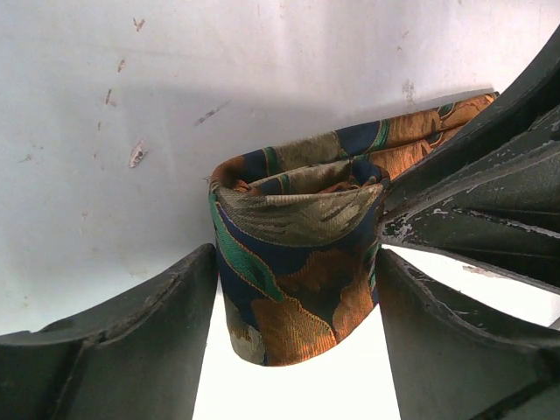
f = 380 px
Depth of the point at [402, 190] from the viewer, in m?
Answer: 0.169 m
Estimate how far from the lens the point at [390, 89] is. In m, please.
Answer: 0.203 m
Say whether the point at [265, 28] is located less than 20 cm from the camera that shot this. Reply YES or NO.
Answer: YES
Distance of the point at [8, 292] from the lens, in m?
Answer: 0.123 m
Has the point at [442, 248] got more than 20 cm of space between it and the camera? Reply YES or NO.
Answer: NO
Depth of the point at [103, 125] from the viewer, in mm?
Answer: 129 mm
